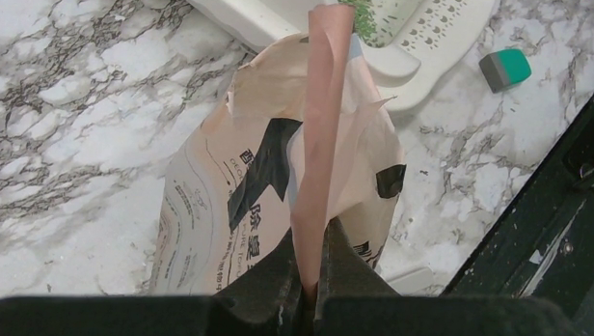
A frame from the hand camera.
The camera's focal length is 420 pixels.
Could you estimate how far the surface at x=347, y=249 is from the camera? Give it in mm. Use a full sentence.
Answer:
The surface at x=347, y=249 sits 106 mm from the camera.
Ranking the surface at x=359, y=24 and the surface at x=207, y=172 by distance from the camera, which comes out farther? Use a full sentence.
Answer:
Comparing how far the surface at x=359, y=24 and the surface at x=207, y=172 are from the camera, the farther is the surface at x=359, y=24.
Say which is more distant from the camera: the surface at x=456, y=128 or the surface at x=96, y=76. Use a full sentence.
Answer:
Ranking the surface at x=456, y=128 and the surface at x=96, y=76 by depth, the farther comes out as the surface at x=456, y=128.
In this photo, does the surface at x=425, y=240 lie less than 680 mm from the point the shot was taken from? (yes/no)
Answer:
yes
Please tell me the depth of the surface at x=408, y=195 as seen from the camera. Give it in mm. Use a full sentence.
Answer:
The camera is separated from the surface at x=408, y=195 by 414 mm.
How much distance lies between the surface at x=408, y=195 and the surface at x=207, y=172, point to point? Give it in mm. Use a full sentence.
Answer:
The distance separating the surface at x=408, y=195 and the surface at x=207, y=172 is roughly 241 mm.
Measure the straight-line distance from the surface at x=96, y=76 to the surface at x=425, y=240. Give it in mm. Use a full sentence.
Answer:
In the real scene, the surface at x=96, y=76 and the surface at x=425, y=240 are separated by 341 mm, point to point.
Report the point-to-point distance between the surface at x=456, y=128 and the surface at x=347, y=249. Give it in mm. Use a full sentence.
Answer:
The surface at x=347, y=249 lies at a distance from the surface at x=456, y=128 of about 384 mm.
